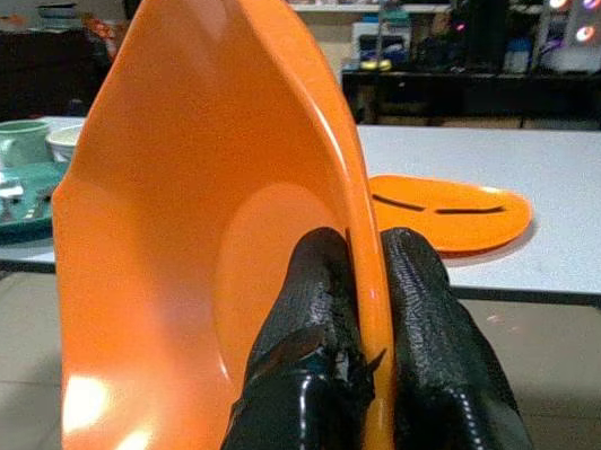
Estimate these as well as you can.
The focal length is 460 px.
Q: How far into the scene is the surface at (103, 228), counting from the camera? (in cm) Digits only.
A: 21
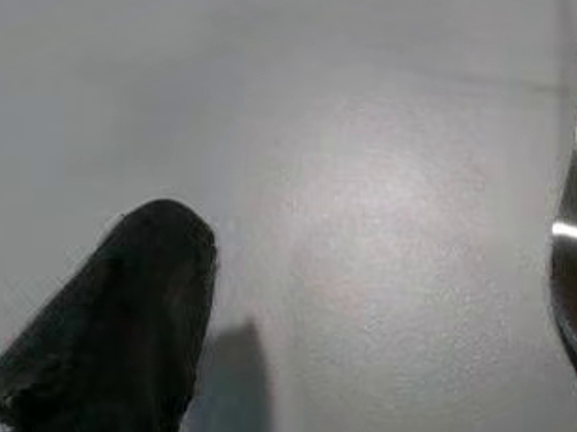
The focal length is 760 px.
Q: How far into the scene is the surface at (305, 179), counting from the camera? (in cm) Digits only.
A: 12
